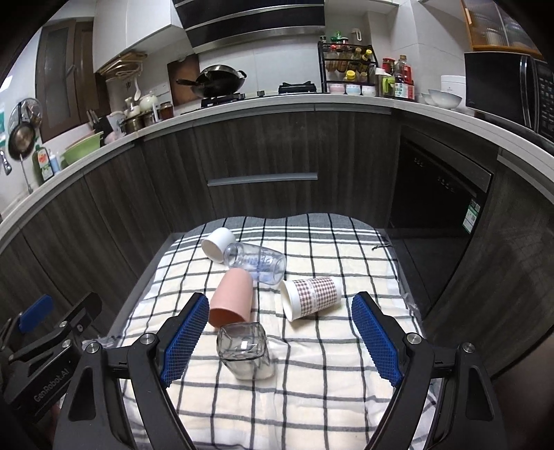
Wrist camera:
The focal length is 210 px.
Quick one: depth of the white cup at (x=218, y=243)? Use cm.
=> 46.1
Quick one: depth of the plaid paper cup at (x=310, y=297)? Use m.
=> 0.329
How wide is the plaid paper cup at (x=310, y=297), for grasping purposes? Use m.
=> 0.059
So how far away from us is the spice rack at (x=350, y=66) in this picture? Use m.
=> 0.934
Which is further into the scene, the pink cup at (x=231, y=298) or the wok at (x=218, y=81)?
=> wok
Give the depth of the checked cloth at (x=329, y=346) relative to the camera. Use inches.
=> 12.1
